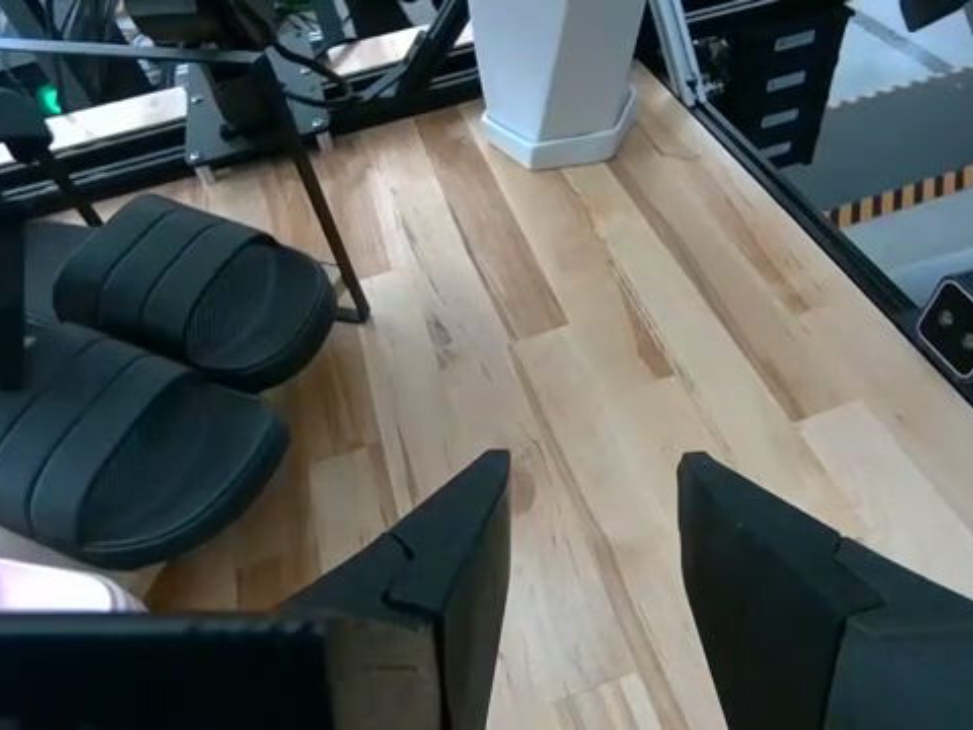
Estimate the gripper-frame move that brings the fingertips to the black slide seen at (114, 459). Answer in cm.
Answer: It's 20 cm to the left, 8 cm down and 16 cm forward.
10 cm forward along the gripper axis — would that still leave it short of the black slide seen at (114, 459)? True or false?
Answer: true
